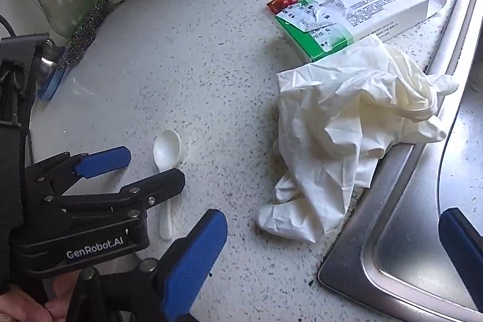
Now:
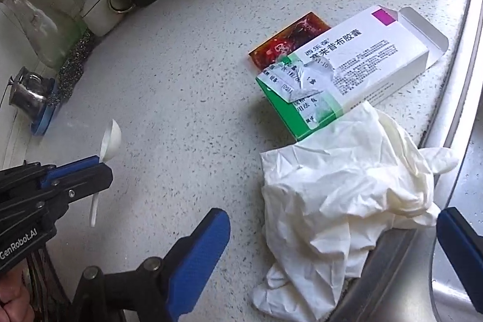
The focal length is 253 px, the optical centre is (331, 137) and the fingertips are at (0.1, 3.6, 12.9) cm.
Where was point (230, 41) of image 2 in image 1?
out of view
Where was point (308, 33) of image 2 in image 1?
out of view
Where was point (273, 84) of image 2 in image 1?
[291, 19]
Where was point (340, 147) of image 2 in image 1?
[351, 66]
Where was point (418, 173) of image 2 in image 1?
[422, 88]
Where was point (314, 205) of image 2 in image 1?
[330, 90]
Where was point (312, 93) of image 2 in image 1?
[326, 25]
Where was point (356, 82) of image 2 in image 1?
[365, 17]
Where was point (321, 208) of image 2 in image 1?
[337, 91]
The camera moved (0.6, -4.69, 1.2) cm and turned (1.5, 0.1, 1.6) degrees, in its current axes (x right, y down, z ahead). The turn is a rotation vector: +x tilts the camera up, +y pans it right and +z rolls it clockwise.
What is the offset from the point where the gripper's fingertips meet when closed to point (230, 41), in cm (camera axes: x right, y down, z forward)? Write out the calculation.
Match in image 1: out of view, so can't triangulate
Estimated depth ≈ 21.1 cm
Right of the camera ≈ -9.5 cm
Down from the camera ≈ -9.0 cm
Offset = (right, down, depth) - fingertips = (-9.5, -9.0, 21.1) - (0.1, 3.6, 12.9) = (-9.6, -12.6, 8.2) cm
If I closed now, would that point be between the fingertips? no
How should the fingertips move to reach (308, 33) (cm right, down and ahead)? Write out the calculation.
Match in image 1: out of view, so can't triangulate
Estimated depth ≈ 19.9 cm
Right of the camera ≈ -2.0 cm
Down from the camera ≈ -8.7 cm
Offset = (right, down, depth) - fingertips = (-2.0, -8.7, 19.9) - (0.1, 3.6, 12.9) = (-2.1, -12.3, 7.0) cm
If I closed now, would that point be between the fingertips? no
